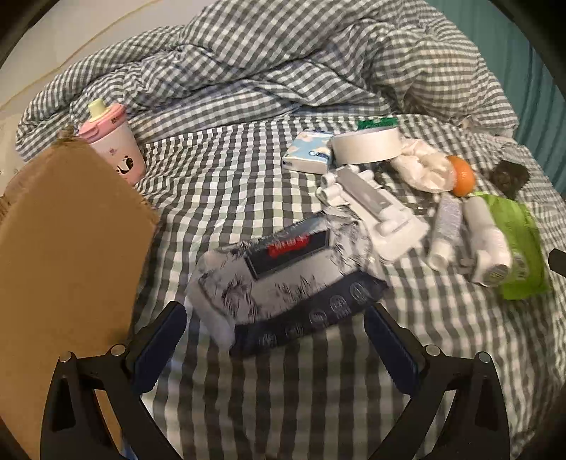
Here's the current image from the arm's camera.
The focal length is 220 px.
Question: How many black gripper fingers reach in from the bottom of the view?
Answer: Two.

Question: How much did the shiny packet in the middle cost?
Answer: The photo can't tell that.

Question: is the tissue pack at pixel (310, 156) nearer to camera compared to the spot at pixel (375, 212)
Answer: No.

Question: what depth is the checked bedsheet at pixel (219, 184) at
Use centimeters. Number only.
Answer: 24.0

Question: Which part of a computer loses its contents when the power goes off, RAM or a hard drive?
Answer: RAM.

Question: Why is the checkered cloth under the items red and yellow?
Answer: The checkered cloth is actually black and white, not red and yellow.

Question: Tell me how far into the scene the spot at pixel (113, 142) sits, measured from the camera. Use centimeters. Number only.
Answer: 23.4

